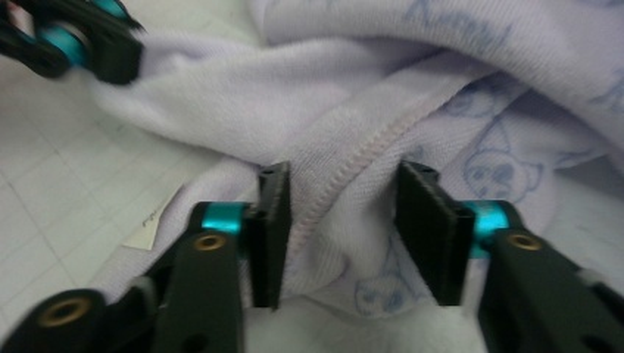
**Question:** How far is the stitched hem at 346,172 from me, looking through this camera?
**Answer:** Roughly 91 millimeters

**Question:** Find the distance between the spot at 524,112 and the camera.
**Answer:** Roughly 97 millimeters

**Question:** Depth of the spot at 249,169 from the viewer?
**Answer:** Roughly 119 millimeters

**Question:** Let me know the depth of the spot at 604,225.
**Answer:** Roughly 116 millimeters

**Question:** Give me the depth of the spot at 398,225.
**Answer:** Roughly 92 millimeters

